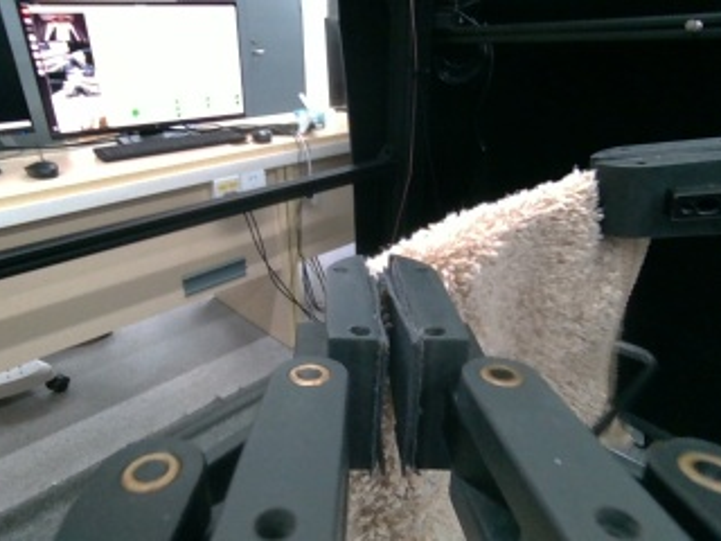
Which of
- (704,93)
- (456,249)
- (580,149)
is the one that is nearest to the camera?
(456,249)

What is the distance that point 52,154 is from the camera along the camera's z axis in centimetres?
132.3

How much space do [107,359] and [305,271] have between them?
774 mm

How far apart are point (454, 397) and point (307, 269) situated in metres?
1.60

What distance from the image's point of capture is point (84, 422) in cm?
138.2

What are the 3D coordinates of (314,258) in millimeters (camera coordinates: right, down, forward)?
(-161, -43, 1673)

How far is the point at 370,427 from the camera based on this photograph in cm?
8.3

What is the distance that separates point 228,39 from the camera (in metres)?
1.52

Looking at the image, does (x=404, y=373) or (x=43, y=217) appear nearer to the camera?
(x=404, y=373)

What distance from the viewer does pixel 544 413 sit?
0.211 ft

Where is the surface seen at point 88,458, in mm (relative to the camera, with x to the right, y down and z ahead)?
(-735, 510, 1262)

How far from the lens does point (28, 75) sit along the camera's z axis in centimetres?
124.9

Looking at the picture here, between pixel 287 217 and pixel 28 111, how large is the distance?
0.78 metres

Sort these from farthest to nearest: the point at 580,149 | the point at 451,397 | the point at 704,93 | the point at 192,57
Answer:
the point at 192,57 → the point at 580,149 → the point at 704,93 → the point at 451,397

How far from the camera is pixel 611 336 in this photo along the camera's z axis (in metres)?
0.18

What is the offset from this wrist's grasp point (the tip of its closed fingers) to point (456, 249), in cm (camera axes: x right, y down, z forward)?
(2.3, -1.2, 1.8)

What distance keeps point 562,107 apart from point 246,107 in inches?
39.77

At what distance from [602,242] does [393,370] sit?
0.11 meters

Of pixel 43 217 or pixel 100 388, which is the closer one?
pixel 43 217

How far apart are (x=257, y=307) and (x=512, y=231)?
1.74 metres

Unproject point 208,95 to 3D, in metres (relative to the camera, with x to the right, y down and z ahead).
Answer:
(-0.493, -0.566, 1.543)

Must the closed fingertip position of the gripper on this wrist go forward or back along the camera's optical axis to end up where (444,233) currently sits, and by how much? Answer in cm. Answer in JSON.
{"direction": "forward", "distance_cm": 2.4}

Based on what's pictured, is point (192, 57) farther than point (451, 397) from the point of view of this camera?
Yes

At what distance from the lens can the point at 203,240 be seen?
1372mm

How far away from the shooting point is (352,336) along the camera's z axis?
0.266 ft

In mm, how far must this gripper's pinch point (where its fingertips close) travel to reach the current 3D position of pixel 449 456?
41

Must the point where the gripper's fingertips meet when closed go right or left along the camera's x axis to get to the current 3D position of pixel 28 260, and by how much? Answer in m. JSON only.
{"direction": "left", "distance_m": 0.559}
